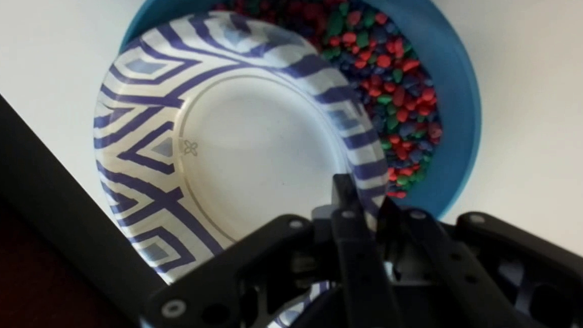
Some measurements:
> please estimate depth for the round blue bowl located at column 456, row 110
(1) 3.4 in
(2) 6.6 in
2
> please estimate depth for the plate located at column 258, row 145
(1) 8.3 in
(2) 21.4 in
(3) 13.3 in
1
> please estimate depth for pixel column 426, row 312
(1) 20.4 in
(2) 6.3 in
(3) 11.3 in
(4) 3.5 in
4
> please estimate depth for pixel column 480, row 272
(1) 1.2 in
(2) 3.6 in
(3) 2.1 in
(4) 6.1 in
2
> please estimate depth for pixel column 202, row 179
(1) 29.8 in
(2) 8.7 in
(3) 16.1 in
2
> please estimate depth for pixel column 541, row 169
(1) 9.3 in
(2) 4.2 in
1
